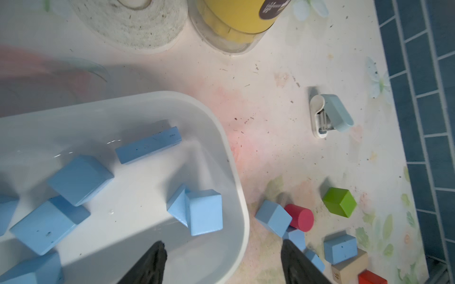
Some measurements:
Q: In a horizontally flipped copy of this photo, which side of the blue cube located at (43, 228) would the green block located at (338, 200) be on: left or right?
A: left
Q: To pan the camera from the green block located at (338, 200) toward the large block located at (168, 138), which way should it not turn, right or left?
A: right
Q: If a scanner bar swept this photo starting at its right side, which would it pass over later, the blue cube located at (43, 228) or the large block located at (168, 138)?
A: the blue cube
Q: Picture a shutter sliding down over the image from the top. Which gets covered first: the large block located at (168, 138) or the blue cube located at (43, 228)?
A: the large block
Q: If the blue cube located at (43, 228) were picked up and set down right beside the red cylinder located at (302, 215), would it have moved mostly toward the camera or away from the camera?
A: away from the camera
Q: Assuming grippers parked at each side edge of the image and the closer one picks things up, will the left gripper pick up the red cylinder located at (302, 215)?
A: no
